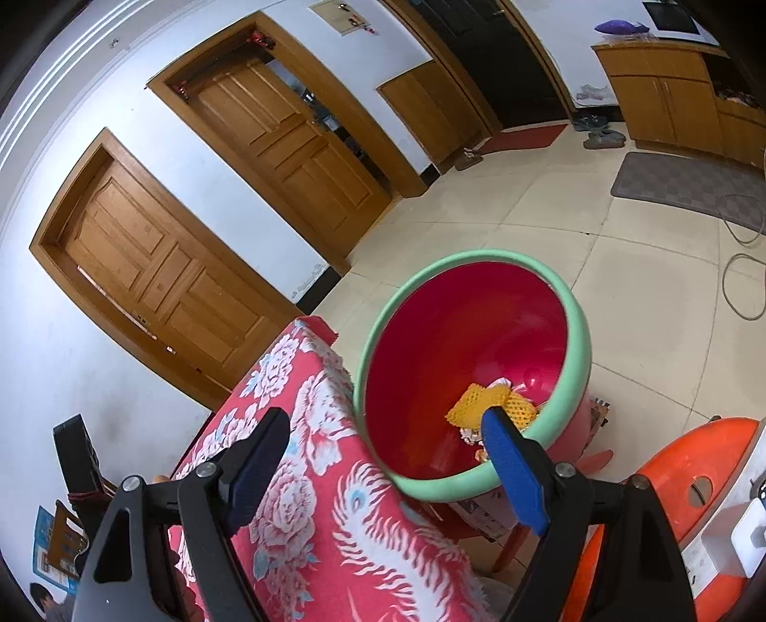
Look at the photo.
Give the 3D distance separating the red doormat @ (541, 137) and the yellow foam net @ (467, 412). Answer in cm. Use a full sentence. Measured point to point, the red doormat @ (541, 137) and the yellow foam net @ (467, 412) are 212.9cm apart.
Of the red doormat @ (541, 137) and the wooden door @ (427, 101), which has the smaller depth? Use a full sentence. Looking at the red doormat @ (541, 137) and the wooden door @ (427, 101), the camera sits closer to the red doormat.
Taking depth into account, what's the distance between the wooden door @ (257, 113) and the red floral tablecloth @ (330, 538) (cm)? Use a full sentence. Going straight from the wooden door @ (257, 113) to the red floral tablecloth @ (330, 538) covers 241.4cm.
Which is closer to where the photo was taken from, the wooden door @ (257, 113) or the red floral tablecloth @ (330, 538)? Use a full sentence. Of the wooden door @ (257, 113) and the red floral tablecloth @ (330, 538), nearest the camera position is the red floral tablecloth.
